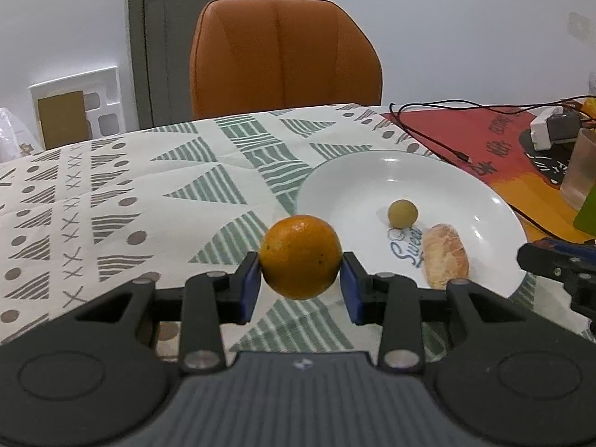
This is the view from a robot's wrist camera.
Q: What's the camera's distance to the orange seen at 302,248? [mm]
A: about 135 mm
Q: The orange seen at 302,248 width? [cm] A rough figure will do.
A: about 3 cm
